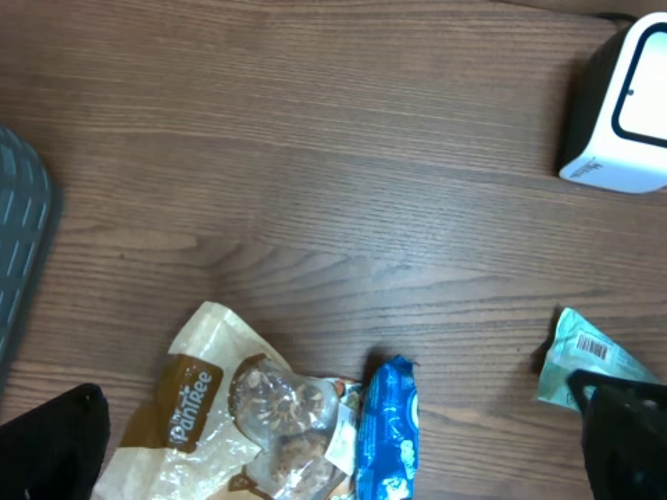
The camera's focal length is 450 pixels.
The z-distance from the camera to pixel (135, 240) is 39 cm.
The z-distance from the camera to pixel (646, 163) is 35 cm.
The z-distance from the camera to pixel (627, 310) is 41 cm.
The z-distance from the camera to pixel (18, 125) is 40 cm.
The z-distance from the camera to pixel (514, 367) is 40 cm.
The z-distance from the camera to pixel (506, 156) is 41 cm.
